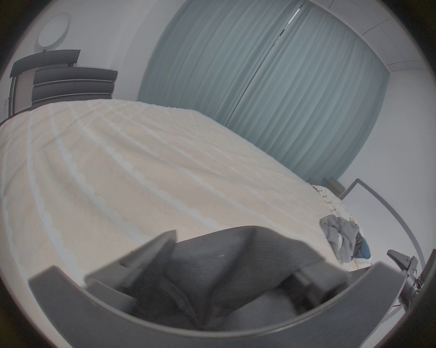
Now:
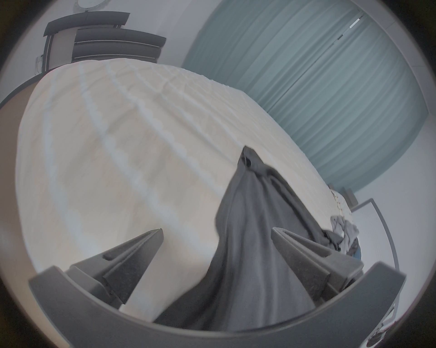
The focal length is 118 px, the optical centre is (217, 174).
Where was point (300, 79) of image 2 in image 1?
[251, 84]
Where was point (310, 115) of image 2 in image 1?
[269, 117]
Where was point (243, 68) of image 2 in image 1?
[194, 88]
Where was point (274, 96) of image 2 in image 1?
[229, 108]
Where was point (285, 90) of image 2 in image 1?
[238, 99]
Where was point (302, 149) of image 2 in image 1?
[270, 153]
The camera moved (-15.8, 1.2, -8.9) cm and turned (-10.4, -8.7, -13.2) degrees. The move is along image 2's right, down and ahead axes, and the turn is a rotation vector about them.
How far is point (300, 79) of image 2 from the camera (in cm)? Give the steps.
In image 1: (251, 84)
Lens distortion: too large to triangulate
Depth ≈ 90.1 cm
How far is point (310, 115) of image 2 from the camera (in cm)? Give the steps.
In image 1: (269, 117)
Lens distortion: too large to triangulate
Depth ≈ 103.4 cm
